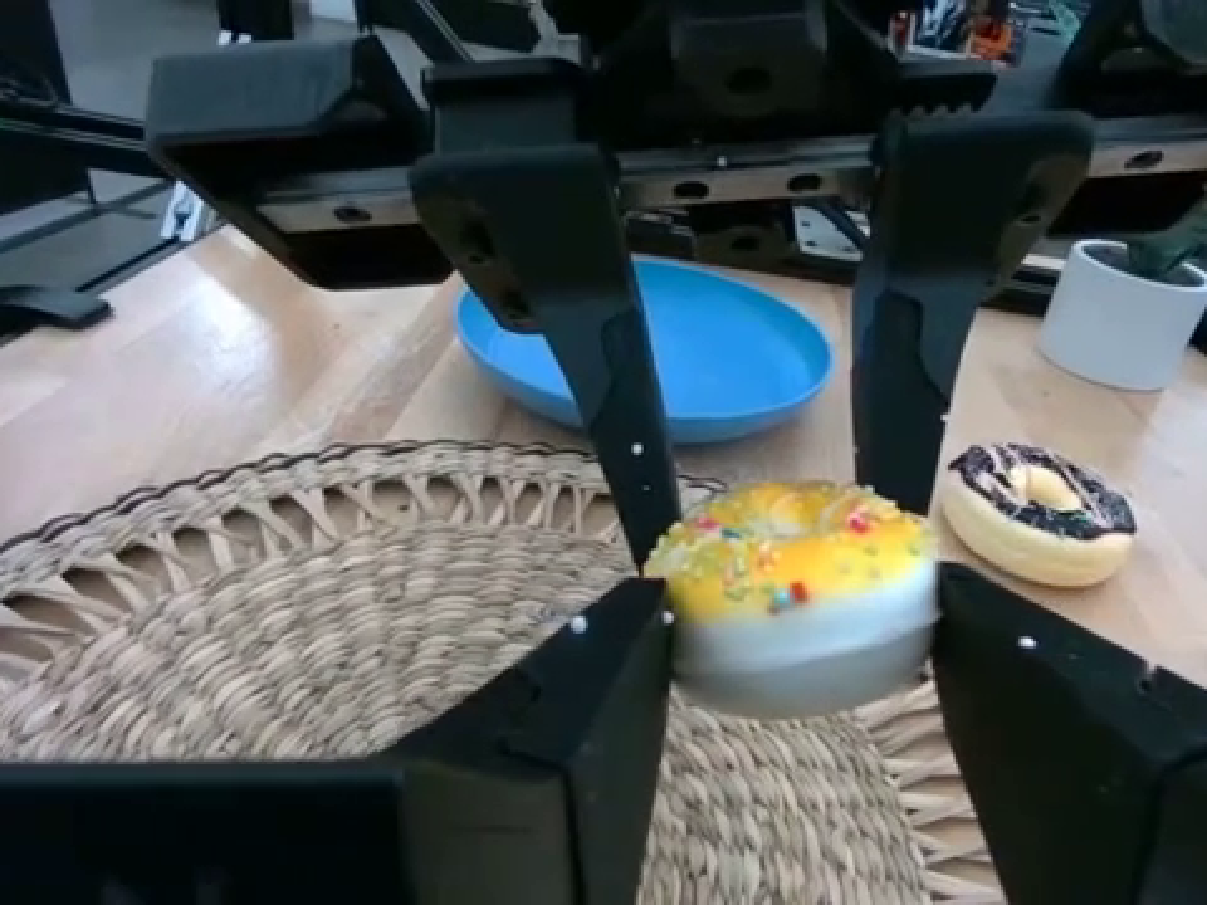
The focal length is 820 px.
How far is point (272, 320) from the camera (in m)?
0.427
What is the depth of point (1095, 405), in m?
0.508
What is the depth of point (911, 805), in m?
0.232
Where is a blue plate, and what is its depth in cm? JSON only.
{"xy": [738, 350], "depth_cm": 46.1}
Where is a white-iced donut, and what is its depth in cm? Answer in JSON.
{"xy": [1034, 511], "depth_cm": 33.5}
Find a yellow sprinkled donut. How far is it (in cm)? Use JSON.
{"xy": [795, 564], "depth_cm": 10.1}
